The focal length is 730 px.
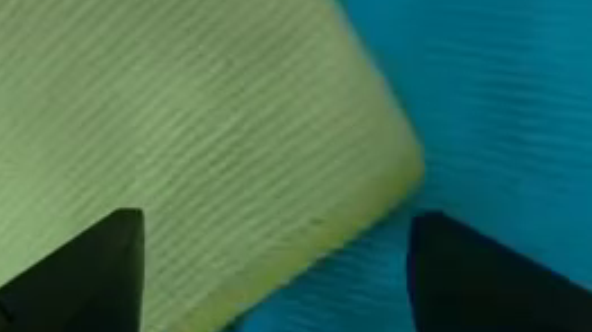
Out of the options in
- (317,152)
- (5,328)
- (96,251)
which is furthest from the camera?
(317,152)

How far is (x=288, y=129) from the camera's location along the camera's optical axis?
0.115 meters

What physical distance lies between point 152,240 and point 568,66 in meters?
0.070

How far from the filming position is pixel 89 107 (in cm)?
11.9

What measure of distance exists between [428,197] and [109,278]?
5.7 centimetres

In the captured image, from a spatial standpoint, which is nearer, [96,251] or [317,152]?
[96,251]

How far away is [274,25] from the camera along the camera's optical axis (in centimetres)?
11.4

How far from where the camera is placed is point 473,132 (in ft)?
0.383

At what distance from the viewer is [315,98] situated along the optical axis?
0.376 ft

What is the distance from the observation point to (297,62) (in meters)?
0.114

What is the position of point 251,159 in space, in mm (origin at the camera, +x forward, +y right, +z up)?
(116, -7, 1)

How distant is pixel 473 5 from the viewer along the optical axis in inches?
4.54

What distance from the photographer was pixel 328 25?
4.51 inches

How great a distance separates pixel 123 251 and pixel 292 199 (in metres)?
0.036

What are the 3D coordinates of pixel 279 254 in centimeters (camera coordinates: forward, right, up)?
(11.9, -0.3, -1.4)

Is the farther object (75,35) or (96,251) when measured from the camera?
(75,35)
